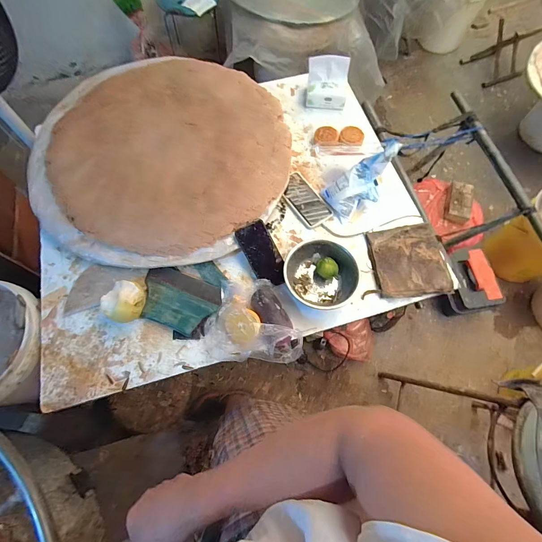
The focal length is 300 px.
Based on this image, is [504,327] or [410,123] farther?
[410,123]

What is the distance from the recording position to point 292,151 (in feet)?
2.823

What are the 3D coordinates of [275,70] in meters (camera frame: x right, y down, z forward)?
(0.021, -0.996, 1.499)

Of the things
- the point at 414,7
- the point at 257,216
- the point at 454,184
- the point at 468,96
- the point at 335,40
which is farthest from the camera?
the point at 468,96

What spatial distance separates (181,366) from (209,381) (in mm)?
664

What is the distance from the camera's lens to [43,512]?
417 mm

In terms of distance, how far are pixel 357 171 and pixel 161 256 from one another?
0.521m

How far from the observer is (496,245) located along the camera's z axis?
4.672 ft

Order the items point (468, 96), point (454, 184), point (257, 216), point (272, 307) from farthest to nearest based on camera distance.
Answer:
1. point (468, 96)
2. point (454, 184)
3. point (257, 216)
4. point (272, 307)

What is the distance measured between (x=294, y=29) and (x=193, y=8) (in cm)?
50.2

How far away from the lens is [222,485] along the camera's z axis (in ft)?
1.050

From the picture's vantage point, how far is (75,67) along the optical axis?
1900 mm

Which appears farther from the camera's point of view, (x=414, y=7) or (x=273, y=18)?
(x=414, y=7)

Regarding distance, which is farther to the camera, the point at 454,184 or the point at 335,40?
the point at 335,40

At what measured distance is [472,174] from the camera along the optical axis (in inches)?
66.23

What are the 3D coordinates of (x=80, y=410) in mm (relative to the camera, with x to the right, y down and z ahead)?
(-613, 449, 968)

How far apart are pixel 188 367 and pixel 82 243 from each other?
1.279ft

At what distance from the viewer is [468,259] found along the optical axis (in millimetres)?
1313

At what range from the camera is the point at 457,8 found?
5.437 feet

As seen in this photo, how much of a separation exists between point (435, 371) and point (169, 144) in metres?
1.352

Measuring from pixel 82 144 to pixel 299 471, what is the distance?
2.882ft

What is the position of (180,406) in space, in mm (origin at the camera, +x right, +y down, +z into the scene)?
(-309, 464, 1027)

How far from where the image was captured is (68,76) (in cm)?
190.8
